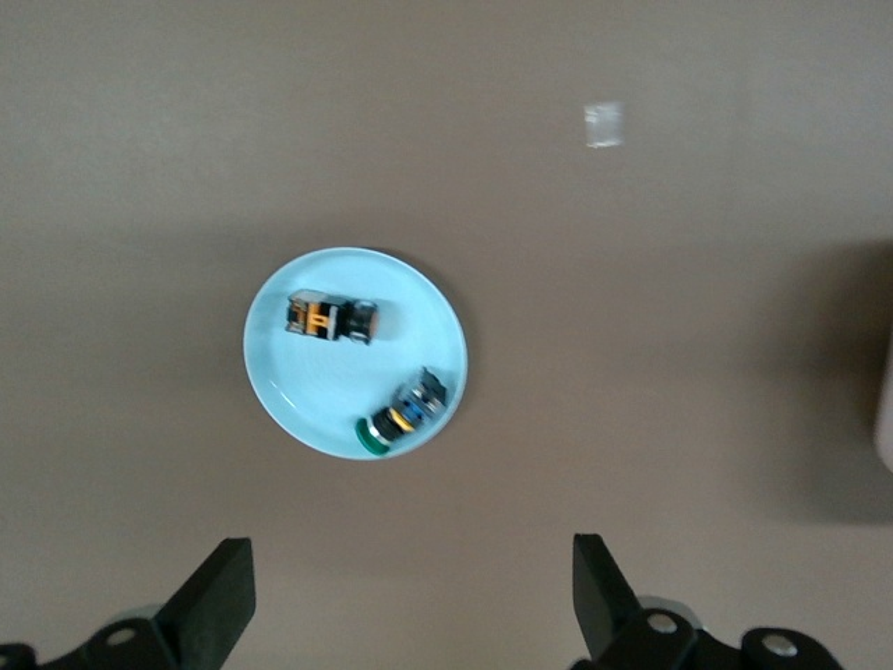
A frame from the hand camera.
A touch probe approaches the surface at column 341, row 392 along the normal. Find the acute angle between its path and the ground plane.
roughly 89°
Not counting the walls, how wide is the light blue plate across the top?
roughly 0.177 metres
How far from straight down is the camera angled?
roughly 18°
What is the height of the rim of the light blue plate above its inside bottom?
roughly 0.015 metres
